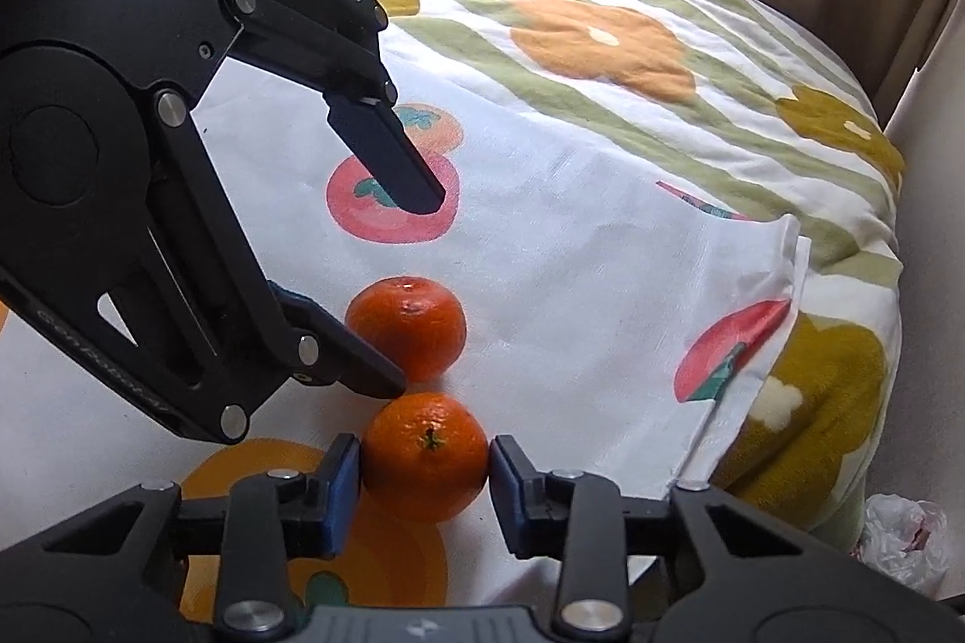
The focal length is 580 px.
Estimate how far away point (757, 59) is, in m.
0.750
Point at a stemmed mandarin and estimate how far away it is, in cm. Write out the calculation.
Position in the image: (425, 456)
Edge pixels: (425, 391), (425, 523)
Apparent size = 523 - 391 = 132 px
Physical size ≈ 3.3 cm
Depth = focal length × physical size / apparent size = 580 × 3.3 / 132 = 14.5 cm
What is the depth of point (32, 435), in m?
0.169
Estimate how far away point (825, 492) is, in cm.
39.4
